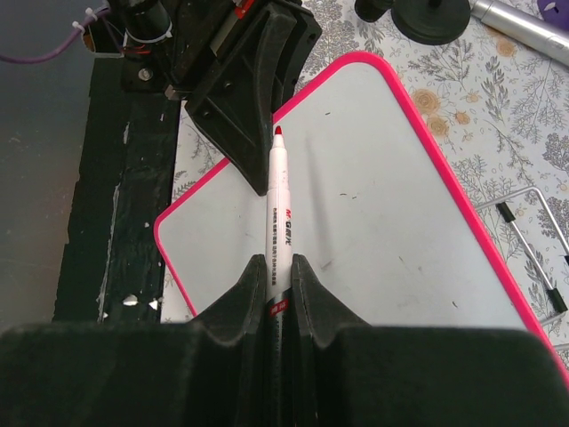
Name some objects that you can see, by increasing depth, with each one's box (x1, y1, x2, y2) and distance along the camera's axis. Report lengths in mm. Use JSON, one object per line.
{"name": "whiteboard with pink border", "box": [155, 52, 550, 346], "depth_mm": 216}
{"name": "black round object", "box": [117, 0, 172, 44], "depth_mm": 449}
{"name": "silver metal tube", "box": [471, 0, 569, 66], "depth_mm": 486}
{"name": "black round object", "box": [391, 0, 470, 45], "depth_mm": 499}
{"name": "purple object", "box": [0, 8, 110, 65], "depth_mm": 512}

